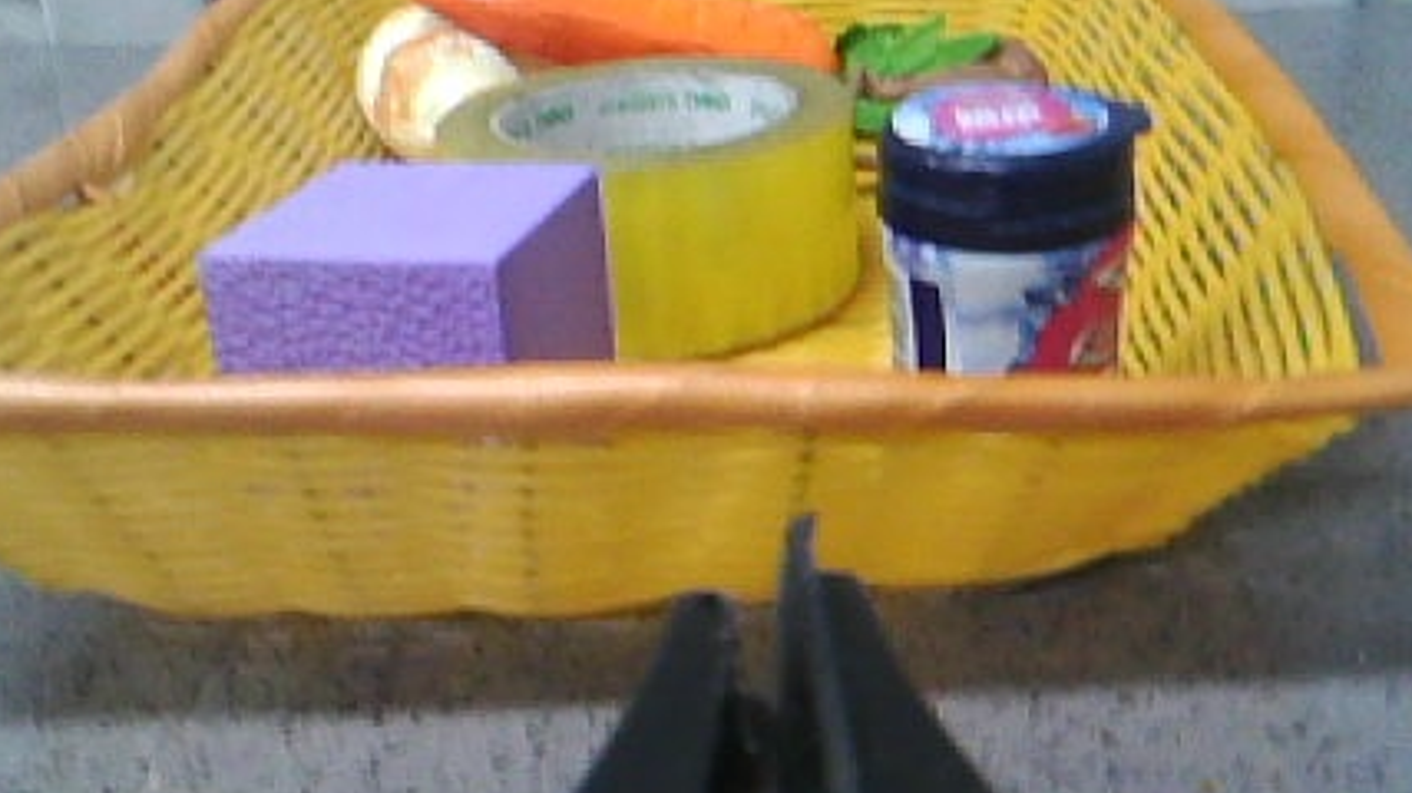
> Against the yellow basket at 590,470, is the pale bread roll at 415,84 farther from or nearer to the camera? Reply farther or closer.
farther
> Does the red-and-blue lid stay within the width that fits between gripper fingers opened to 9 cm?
yes
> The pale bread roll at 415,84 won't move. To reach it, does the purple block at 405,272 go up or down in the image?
up
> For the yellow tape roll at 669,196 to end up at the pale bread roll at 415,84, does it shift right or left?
left
